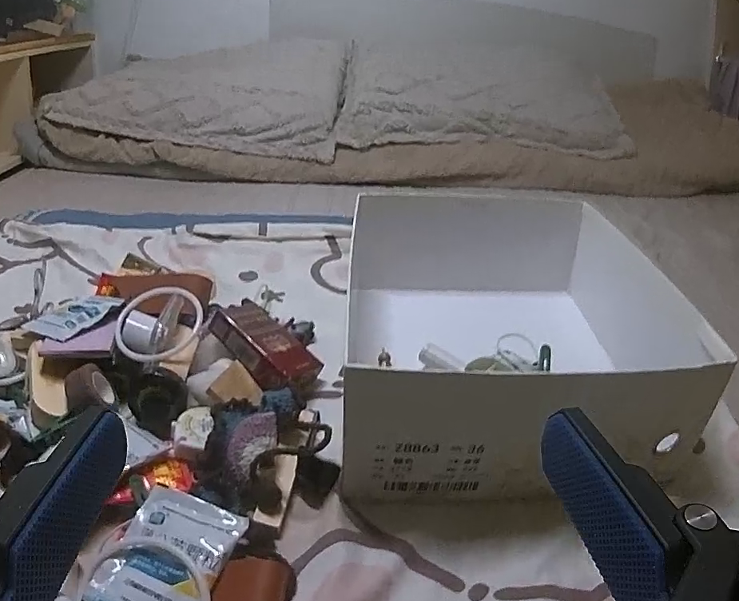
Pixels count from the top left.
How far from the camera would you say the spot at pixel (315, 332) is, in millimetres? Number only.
419
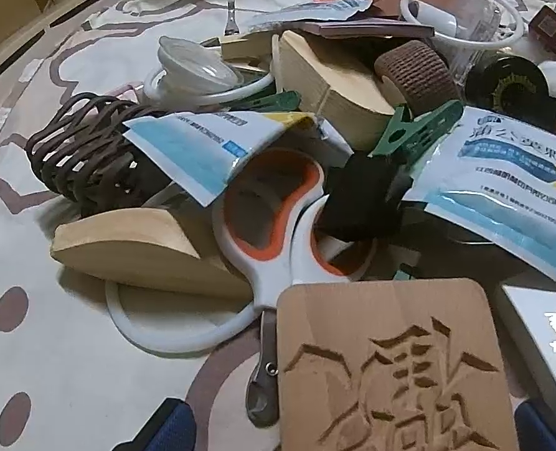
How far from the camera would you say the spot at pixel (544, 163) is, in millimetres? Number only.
119
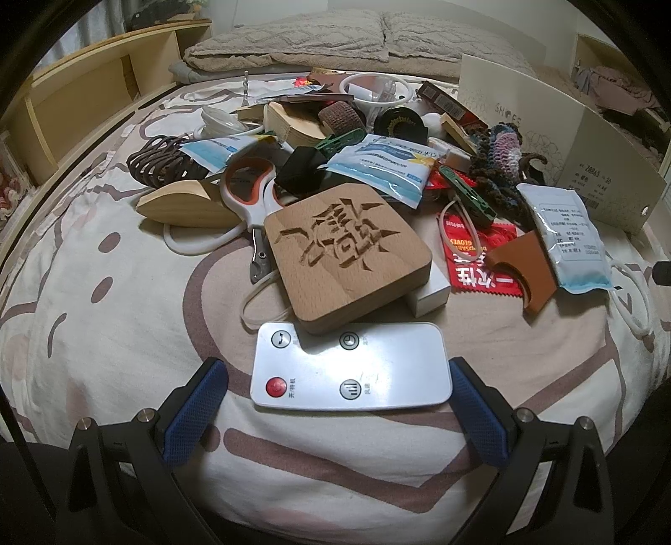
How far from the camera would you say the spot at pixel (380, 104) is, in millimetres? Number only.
206
